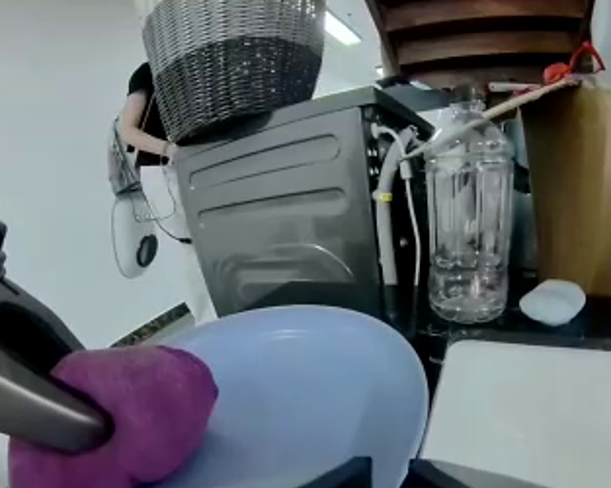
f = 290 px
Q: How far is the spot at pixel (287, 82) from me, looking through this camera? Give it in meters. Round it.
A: 0.59
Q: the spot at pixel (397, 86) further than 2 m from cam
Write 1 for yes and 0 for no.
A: 0
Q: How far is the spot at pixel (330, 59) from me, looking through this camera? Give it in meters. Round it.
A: 3.00
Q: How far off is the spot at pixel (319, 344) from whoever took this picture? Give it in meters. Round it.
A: 0.25
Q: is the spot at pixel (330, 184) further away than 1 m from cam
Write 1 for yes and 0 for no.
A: 0
